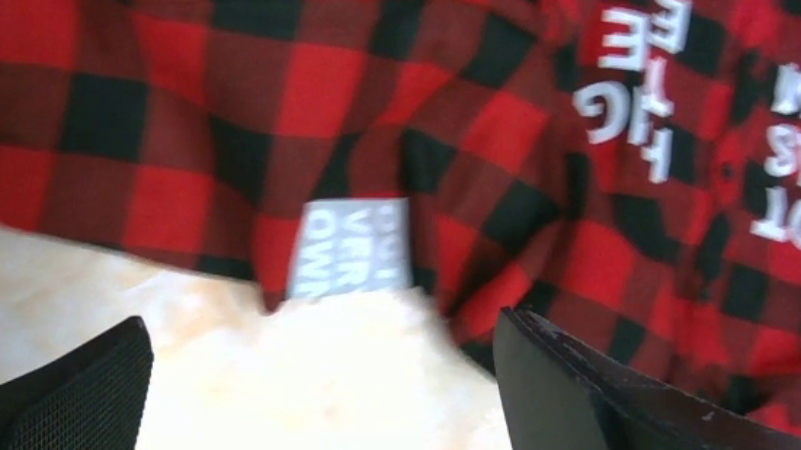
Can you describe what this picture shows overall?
A red and black checked piece of fabric, which looks like a garment, lies crumpled on a pale surface. It has white lettering on it and a light patch with writing near its lower edge. Two dark gripper fingers reach in from the bottom of the view.
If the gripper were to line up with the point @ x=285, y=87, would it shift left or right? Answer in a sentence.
Relative to the end effector, the point @ x=285, y=87 falls on the left.
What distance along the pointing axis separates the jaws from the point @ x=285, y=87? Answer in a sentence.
The point @ x=285, y=87 lies ahead of the gripper tips, along the gripper axis, by 0.140 metres.
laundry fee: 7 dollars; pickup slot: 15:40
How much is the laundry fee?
The laundry fee is 7 dollars.
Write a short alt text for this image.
Dark gripper fingers above a rumpled plaid cloth with printed lettering on a light surface.
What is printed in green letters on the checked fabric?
The letters on the checked fabric are white, not green, and they are only partly readable.
